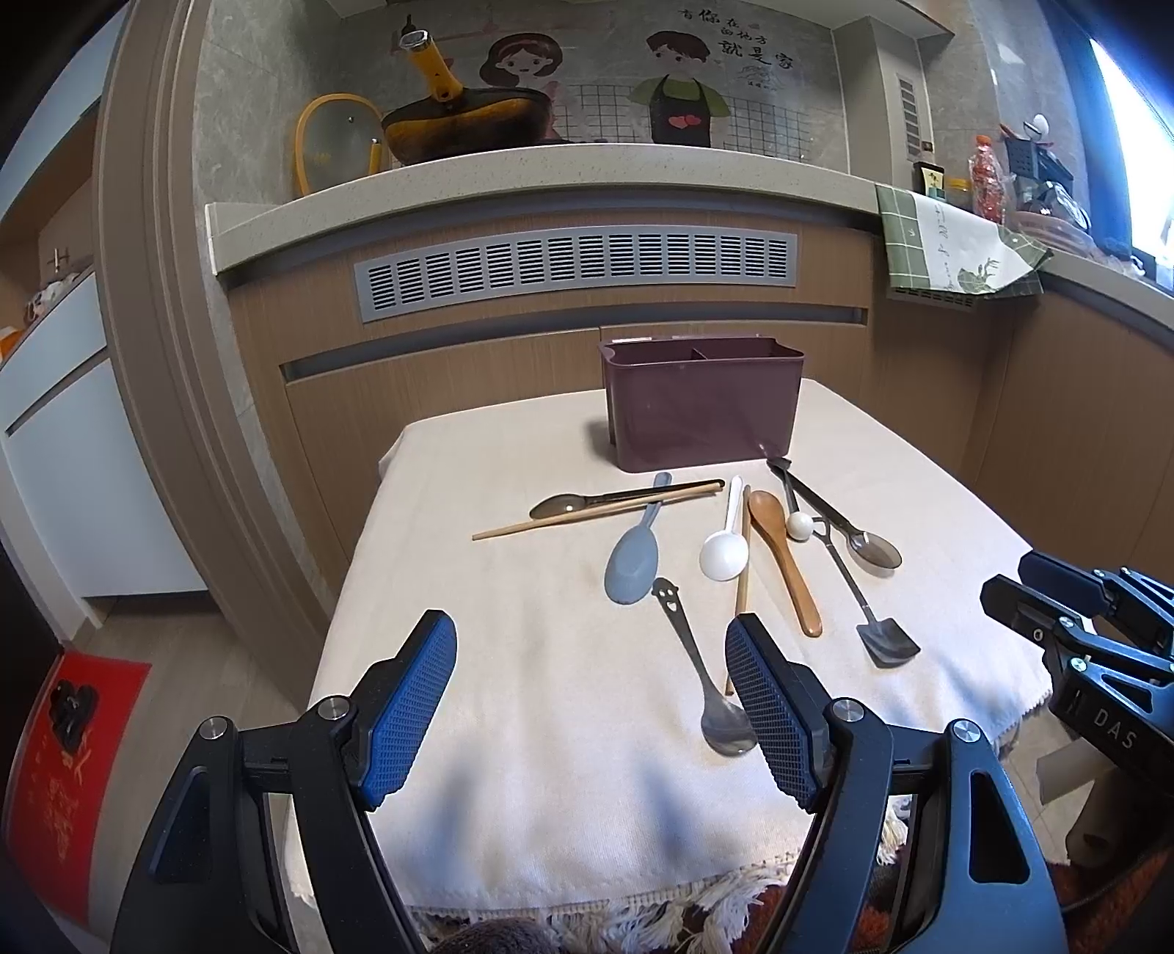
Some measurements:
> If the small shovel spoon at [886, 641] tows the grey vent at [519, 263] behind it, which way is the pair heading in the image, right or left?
Right.
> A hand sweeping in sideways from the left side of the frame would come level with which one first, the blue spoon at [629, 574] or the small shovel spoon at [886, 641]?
The blue spoon.
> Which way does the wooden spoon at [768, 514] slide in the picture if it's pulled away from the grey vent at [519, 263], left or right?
Right.
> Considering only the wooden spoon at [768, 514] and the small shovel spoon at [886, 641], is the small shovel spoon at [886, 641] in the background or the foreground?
The foreground.
